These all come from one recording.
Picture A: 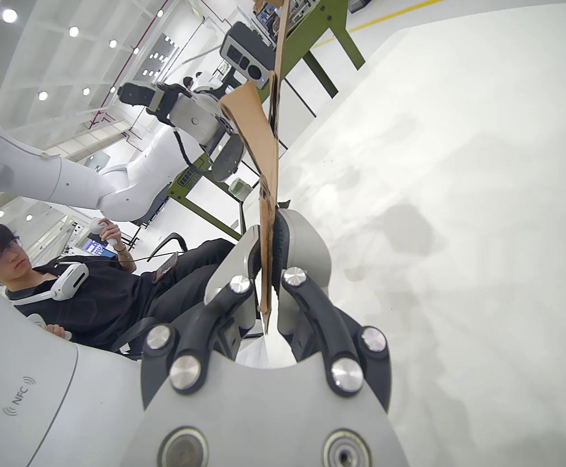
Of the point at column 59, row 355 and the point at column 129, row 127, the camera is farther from the point at column 129, row 127.
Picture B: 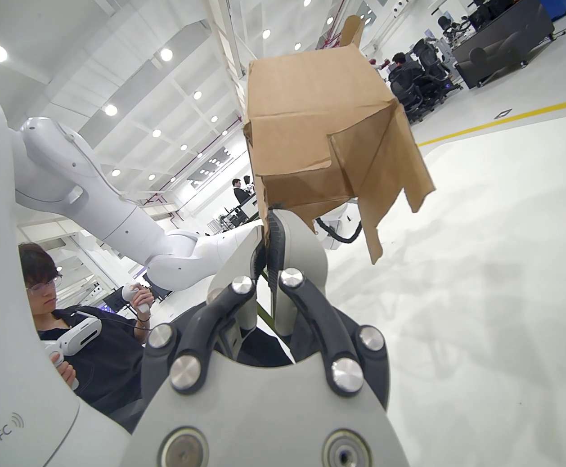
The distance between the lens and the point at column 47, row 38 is 2.16 m.
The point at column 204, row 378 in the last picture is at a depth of 0.06 m.
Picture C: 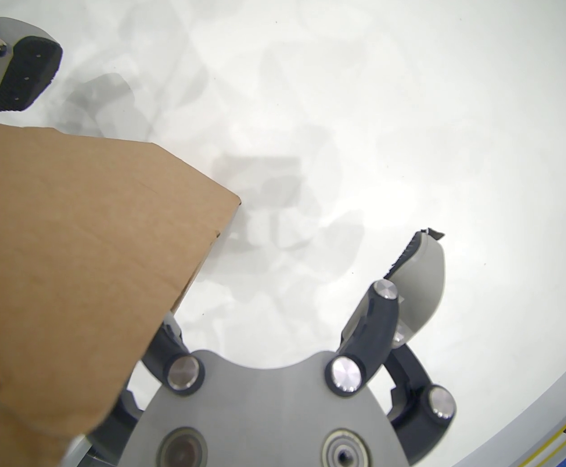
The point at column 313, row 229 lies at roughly 0.18 m from the camera.
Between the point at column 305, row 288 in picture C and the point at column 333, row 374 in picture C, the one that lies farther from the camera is the point at column 305, row 288 in picture C.
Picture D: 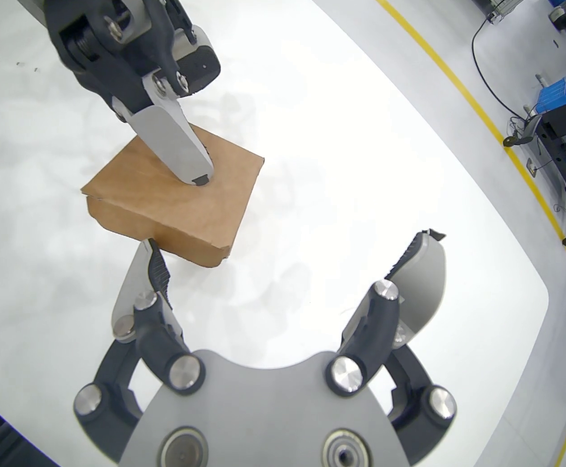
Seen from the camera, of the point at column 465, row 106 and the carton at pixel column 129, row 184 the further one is the point at column 465, row 106.
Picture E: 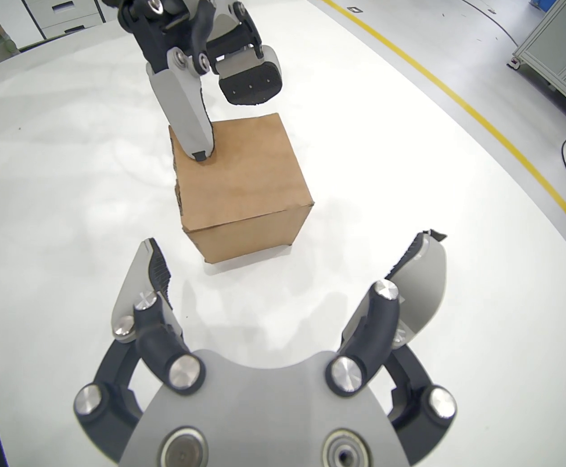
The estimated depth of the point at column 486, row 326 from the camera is 0.21 m.
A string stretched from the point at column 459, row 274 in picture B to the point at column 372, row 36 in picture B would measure 7.05 m.
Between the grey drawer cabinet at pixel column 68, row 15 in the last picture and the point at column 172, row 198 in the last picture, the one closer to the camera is the point at column 172, row 198 in the last picture.
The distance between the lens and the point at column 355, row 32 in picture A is 2.88 m.
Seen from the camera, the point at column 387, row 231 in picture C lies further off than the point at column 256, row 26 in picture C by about 0.05 m.
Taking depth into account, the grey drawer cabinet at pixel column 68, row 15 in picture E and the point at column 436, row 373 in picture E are 2.14 m apart.
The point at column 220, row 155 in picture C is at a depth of 0.16 m.
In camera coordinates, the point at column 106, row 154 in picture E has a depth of 0.22 m.
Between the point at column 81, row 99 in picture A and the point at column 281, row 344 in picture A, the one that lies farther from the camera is the point at column 81, row 99 in picture A.
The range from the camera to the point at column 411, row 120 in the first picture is 0.32 m.
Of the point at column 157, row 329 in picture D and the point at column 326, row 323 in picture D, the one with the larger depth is the point at column 326, row 323 in picture D.
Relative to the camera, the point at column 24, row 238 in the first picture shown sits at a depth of 3.74 m.
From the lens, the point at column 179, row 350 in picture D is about 0.07 m away.
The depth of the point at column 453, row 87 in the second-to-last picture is 1.40 m.
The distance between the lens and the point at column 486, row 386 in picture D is 0.32 m.
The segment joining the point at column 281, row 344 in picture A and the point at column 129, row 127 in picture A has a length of 6.68 m.
